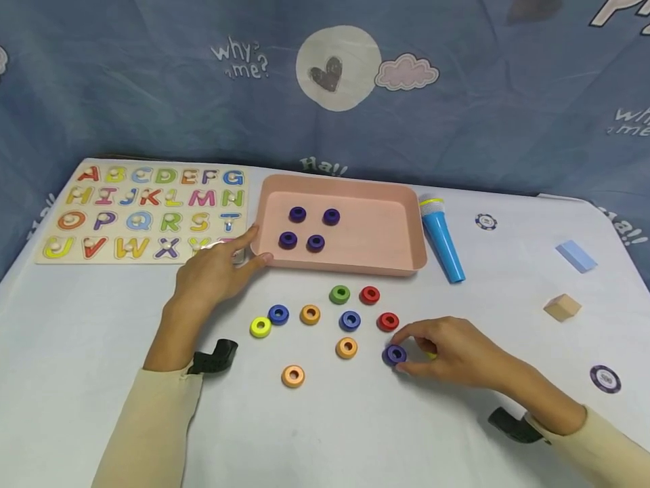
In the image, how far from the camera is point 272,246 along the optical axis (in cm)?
52.0

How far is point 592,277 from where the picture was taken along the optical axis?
56.0 centimetres

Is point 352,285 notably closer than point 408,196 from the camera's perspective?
Yes

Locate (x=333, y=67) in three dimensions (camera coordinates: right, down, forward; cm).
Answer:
(1.2, -27.9, 46.7)

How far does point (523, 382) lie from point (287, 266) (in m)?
0.334

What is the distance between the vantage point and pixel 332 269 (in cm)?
52.5

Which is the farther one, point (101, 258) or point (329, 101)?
point (329, 101)

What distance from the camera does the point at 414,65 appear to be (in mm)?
484

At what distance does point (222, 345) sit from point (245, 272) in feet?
0.345

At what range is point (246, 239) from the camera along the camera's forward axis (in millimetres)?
461

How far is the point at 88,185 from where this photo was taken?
0.541 metres

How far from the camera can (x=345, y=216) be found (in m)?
0.575

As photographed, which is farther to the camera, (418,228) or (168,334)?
(418,228)

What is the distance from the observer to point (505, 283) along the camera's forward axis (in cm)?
53.9

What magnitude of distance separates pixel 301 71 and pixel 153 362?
0.465 metres

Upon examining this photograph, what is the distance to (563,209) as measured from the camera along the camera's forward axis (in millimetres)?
648

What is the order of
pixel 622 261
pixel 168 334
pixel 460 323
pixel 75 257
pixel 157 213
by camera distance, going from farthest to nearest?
pixel 622 261 → pixel 157 213 → pixel 75 257 → pixel 460 323 → pixel 168 334

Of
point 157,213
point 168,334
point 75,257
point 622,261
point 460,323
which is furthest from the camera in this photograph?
point 622,261

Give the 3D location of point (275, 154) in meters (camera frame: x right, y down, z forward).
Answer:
(-0.097, -0.194, 0.636)

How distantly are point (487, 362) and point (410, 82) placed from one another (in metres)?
0.443

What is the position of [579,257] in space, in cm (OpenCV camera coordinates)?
(43.0, 2.5, 57.1)

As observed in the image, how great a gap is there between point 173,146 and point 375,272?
1.510 feet

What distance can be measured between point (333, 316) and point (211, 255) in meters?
0.197
